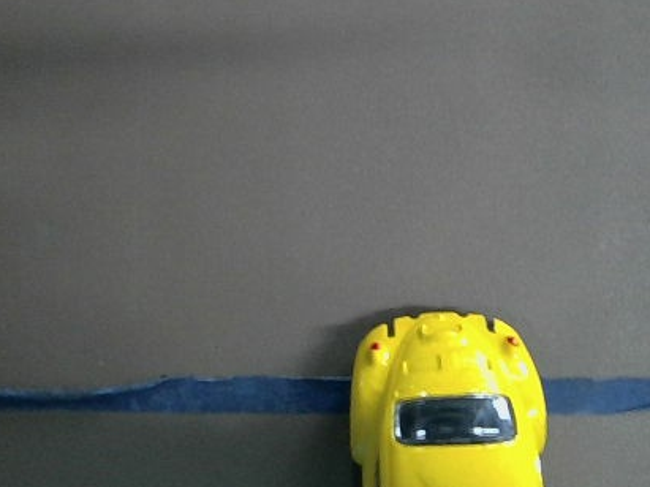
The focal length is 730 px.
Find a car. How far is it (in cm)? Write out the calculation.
Location: (446, 388)
Endpoints: (361, 476), (542, 473)
Apparent span = sqrt((542 - 361)^2 + (476 - 473)^2) = 181 px
Physical span: about 4.0 cm
Distance = focal length * physical span / apparent span = 730 * 4.0 / 181 = 16.1 cm
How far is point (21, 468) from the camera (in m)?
0.192
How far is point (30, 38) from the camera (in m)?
0.189
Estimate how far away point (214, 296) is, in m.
0.191
